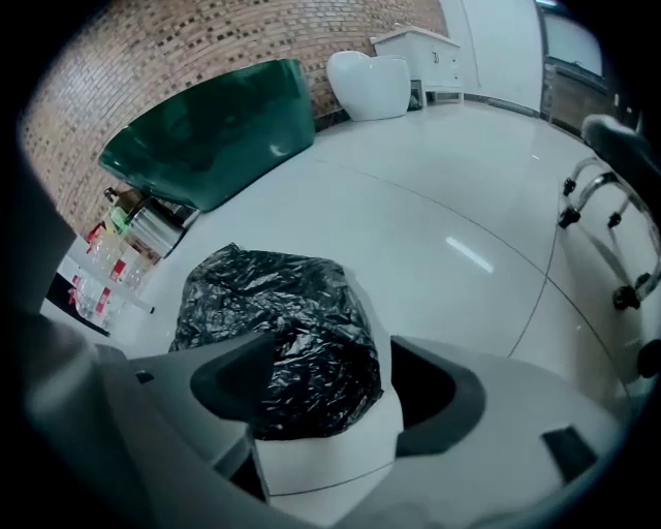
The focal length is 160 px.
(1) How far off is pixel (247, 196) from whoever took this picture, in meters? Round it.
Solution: 0.60 meters.
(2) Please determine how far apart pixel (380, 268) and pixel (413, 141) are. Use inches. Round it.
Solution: 23 inches.
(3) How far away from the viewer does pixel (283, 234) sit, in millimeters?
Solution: 350 millimeters.
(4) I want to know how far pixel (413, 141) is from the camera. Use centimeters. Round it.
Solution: 46 centimeters.
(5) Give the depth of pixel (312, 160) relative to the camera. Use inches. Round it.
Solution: 24 inches.
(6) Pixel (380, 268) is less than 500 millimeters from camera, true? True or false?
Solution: True.
